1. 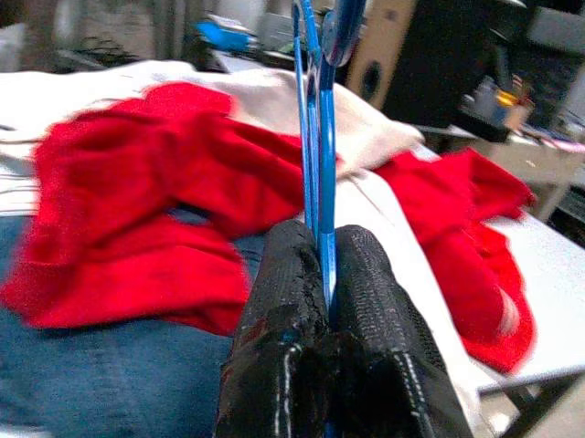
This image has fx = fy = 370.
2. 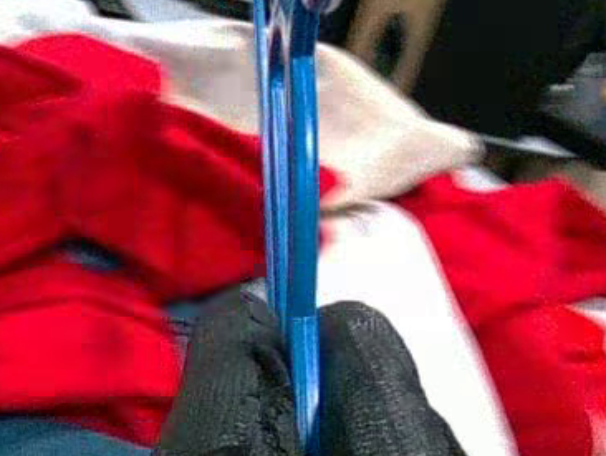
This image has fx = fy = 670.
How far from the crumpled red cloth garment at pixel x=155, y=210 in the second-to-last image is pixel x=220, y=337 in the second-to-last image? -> Looks like 83 millimeters.
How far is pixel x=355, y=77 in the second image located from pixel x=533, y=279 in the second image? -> Roughly 160 millimeters in a straight line.
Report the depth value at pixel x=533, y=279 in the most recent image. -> Somewhere near 409 millimeters.
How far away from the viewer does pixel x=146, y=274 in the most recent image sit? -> Depth: 257 millimeters.
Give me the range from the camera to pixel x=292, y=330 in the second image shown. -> Maybe 81 millimeters.
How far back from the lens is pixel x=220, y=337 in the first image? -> The camera is 183 millimeters from pixel x=220, y=337 in the first image.
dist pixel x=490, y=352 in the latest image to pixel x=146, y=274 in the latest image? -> ~208 millimeters
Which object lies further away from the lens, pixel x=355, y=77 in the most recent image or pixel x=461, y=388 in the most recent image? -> Pixel x=355, y=77 in the most recent image sits farther back.
